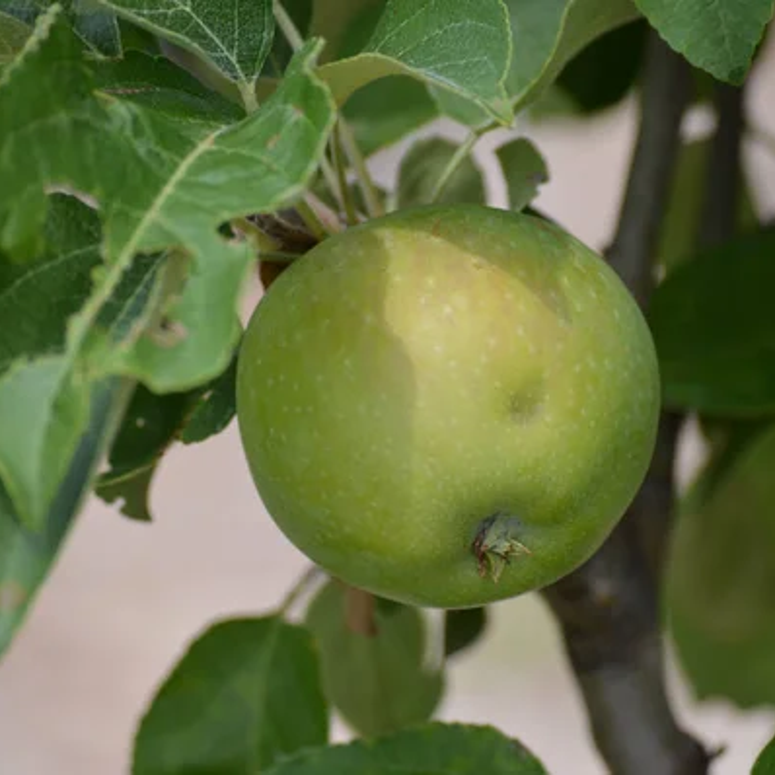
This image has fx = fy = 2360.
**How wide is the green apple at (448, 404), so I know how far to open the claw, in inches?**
2.6 inches

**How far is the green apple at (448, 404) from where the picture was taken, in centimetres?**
38.5 centimetres

